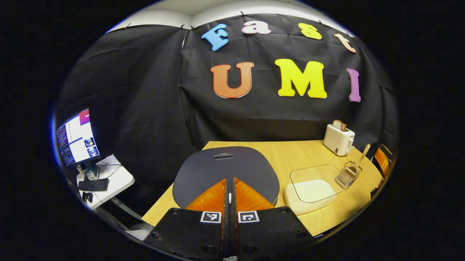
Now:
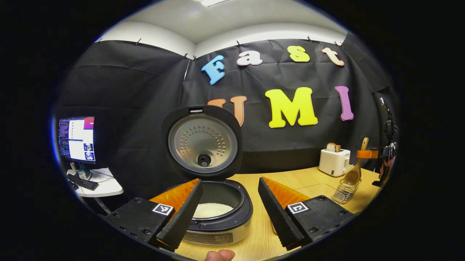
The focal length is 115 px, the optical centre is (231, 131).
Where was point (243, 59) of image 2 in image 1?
[249, 28]
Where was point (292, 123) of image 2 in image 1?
[301, 94]
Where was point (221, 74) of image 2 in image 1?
[224, 41]
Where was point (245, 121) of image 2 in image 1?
[252, 88]
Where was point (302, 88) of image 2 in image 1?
[314, 62]
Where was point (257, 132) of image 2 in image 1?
[265, 99]
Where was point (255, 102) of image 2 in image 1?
[263, 69]
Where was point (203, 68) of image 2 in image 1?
[203, 36]
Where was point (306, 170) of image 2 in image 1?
[311, 142]
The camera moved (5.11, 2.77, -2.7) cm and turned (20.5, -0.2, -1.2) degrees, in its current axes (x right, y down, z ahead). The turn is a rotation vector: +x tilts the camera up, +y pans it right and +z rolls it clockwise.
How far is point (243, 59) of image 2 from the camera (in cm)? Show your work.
Same point in image 1: (249, 28)
Lens distortion: too large to triangulate
Depth ≈ 79.9 cm
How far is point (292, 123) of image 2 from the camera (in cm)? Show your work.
Same point in image 1: (301, 94)
Lens distortion: too large to triangulate
Depth ≈ 65.2 cm
